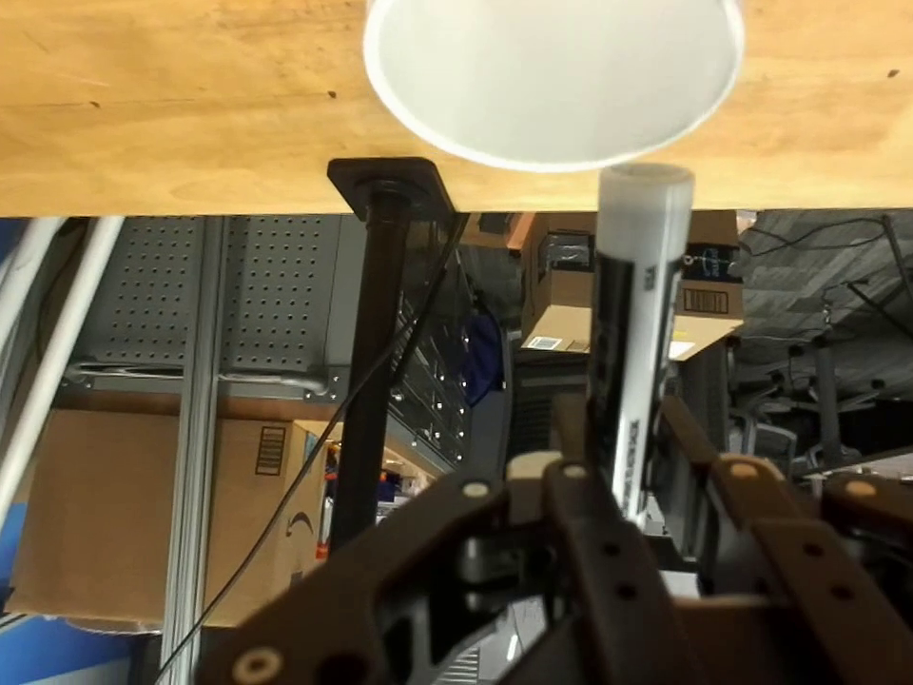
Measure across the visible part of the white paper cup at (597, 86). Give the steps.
True size ≈ 9.4 cm
Opposite edges: (372, 86), (733, 86)
Size in pixels = 733 − 372 = 361 px
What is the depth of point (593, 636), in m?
0.080
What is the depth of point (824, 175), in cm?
45.6
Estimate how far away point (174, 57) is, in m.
0.383
